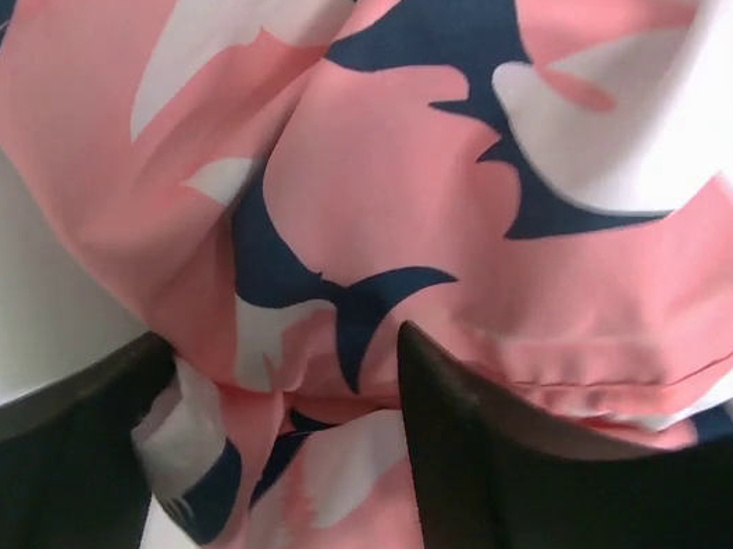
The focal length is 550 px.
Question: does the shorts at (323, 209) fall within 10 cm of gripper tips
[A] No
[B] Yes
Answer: [B]

